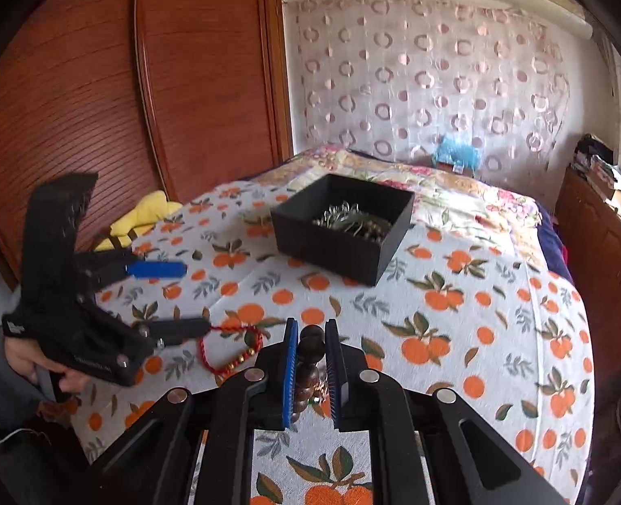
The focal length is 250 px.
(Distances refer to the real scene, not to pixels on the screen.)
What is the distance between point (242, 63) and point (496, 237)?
1.348 m

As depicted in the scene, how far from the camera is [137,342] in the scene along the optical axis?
11.0 cm

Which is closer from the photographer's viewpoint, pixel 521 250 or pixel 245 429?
pixel 245 429

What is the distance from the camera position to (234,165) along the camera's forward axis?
1141 millimetres

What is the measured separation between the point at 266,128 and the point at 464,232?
110.8cm

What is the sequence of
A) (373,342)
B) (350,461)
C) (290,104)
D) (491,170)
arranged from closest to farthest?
(350,461) < (373,342) < (491,170) < (290,104)

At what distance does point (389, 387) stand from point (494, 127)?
2.105 metres

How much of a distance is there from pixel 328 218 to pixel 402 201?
0.099 m

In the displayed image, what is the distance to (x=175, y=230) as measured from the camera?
374 mm

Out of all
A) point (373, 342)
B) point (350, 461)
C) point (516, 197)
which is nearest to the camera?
point (350, 461)

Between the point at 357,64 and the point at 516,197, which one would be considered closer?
the point at 516,197

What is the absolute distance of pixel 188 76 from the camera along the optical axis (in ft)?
2.397

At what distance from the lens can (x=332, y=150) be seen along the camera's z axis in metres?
1.422

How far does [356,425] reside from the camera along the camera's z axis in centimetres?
6.4

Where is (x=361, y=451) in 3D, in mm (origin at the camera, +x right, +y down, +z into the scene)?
(35, 135, 128)

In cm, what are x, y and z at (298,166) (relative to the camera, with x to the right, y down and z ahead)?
(-6.3, -45.1, 125.8)

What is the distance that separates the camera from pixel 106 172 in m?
0.624

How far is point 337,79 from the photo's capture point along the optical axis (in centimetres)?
175.0

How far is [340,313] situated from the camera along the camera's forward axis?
227mm

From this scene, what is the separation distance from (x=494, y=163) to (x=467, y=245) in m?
1.827

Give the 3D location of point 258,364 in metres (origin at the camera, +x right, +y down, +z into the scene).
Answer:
(-0.020, 0.042, 0.086)

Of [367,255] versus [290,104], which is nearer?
[367,255]

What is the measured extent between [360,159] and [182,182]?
3.163 feet
